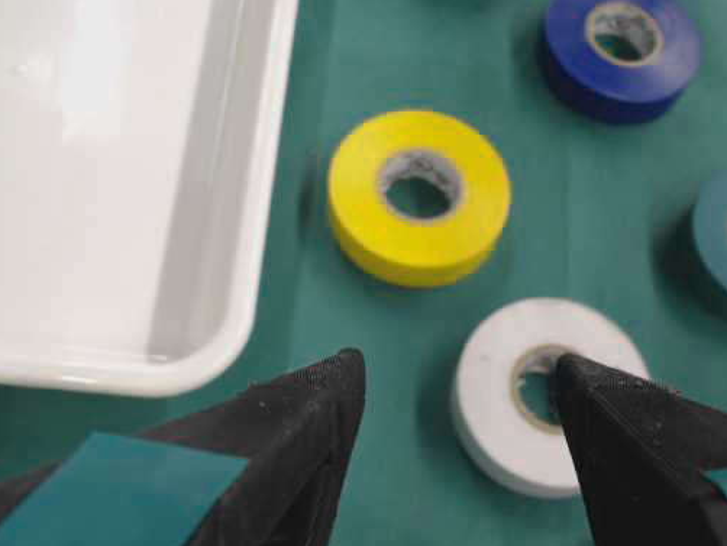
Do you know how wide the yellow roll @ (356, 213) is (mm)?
about 67 millimetres
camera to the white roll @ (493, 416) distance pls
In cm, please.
about 31.2 centimetres
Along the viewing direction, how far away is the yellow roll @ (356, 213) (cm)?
about 33.4 centimetres
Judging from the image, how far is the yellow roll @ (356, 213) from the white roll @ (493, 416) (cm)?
about 8.9 centimetres
